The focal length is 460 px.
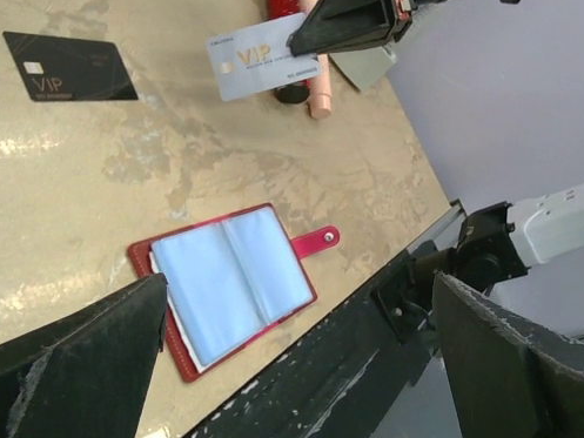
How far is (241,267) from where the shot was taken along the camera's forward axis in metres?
0.380

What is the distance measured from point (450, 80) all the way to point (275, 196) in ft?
1.553

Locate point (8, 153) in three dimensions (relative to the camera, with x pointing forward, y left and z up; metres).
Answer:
(0.291, 0.174, 0.041)

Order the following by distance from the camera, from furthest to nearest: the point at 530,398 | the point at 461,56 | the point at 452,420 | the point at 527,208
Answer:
the point at 461,56
the point at 452,420
the point at 527,208
the point at 530,398

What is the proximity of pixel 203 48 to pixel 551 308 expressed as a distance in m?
0.706

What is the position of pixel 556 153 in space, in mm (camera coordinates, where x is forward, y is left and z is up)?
(705, -427, 106)

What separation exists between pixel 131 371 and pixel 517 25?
0.768 metres

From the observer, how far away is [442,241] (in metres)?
0.708

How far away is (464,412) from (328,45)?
0.313 m

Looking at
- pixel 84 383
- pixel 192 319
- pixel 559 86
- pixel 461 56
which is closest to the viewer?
pixel 84 383

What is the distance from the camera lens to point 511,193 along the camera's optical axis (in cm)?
76.2

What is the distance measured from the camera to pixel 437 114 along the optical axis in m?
0.793

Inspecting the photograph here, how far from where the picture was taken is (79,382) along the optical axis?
0.317 ft

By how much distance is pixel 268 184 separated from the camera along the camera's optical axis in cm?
45.8

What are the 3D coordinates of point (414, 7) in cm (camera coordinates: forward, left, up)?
(33.7, -9.3, 16.1)

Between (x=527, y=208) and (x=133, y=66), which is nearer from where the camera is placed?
(x=133, y=66)

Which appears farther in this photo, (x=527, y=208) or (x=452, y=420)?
(x=452, y=420)

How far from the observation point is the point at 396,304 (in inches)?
20.74

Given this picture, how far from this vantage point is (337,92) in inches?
25.30

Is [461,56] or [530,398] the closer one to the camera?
[530,398]

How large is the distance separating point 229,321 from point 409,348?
0.259 meters

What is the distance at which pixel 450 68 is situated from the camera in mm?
760

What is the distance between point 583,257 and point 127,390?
79.5 cm
